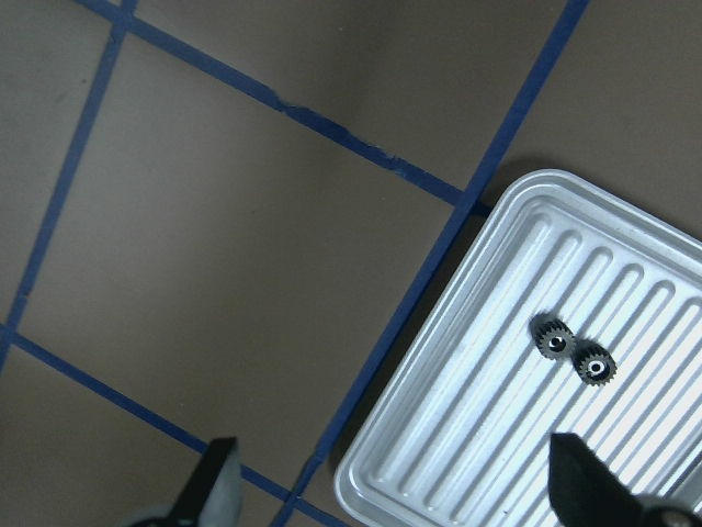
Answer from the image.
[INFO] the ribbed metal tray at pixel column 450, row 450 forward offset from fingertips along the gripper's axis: 16.7 centimetres
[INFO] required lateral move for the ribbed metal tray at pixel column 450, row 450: right
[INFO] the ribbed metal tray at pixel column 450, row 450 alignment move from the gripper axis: right by 5.1 centimetres and down by 8.0 centimetres
